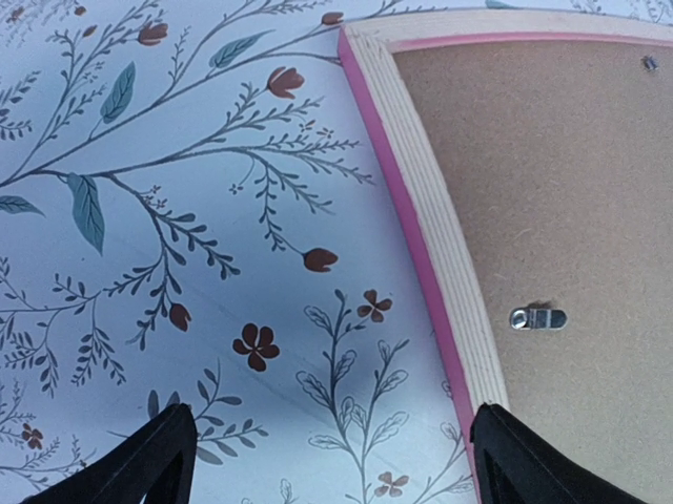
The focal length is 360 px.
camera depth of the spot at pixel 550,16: 0.137 m
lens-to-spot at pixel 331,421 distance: 0.124 m
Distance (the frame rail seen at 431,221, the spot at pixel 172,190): 0.097 m
